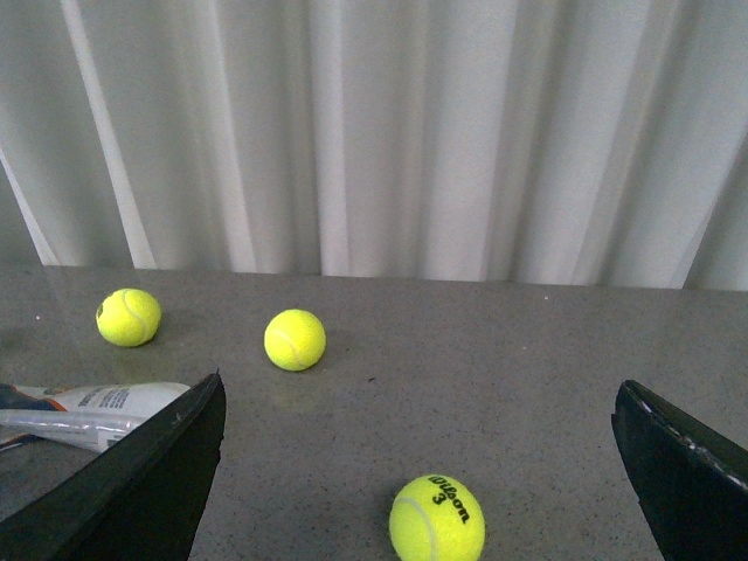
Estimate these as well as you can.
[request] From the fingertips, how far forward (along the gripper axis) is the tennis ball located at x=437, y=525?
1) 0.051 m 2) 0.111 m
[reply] 2
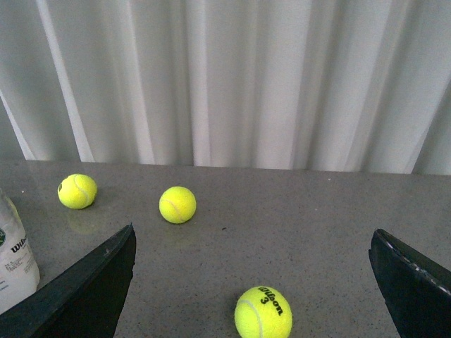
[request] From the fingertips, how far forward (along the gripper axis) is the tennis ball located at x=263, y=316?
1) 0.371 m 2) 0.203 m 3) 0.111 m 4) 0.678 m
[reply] 3
